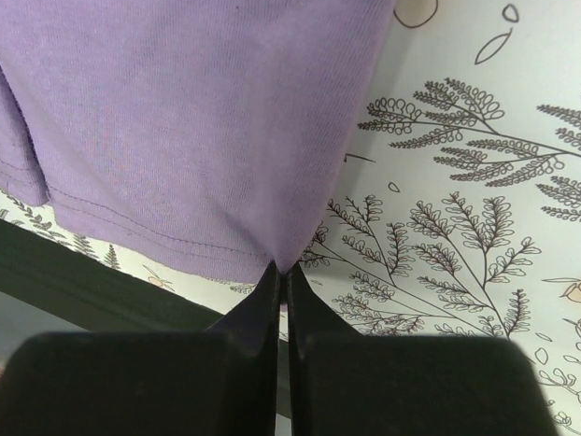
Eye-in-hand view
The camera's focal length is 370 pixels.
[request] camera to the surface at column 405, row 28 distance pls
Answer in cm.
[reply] Roughly 8 cm.
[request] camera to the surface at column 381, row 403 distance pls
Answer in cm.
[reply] Roughly 3 cm.
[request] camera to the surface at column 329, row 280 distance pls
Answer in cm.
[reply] Roughly 15 cm.
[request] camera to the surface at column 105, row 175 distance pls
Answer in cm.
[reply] Roughly 13 cm.
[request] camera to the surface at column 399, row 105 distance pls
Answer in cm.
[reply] Roughly 9 cm.
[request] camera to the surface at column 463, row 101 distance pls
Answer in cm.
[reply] Roughly 9 cm.
